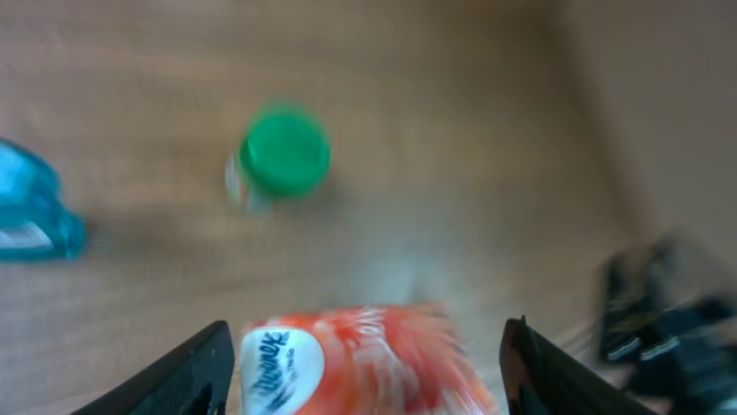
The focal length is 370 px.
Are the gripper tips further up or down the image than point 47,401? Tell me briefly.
The gripper tips are further up in the image.
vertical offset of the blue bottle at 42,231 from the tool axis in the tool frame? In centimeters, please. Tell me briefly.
It's 2.4 centimeters down in the gripper's frame.
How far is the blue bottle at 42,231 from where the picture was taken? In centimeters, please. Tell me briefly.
The camera is 19.5 centimeters from the blue bottle at 42,231.
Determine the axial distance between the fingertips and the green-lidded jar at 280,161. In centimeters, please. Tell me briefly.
I'd say 20.0 centimeters.
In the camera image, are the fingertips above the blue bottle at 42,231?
No.
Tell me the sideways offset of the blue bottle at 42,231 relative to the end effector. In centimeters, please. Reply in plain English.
Roughly 17.2 centimeters to the left for the blue bottle at 42,231.
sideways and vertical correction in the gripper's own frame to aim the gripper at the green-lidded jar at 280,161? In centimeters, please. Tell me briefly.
Move 6.7 centimeters to the left and 2.1 centimeters down.
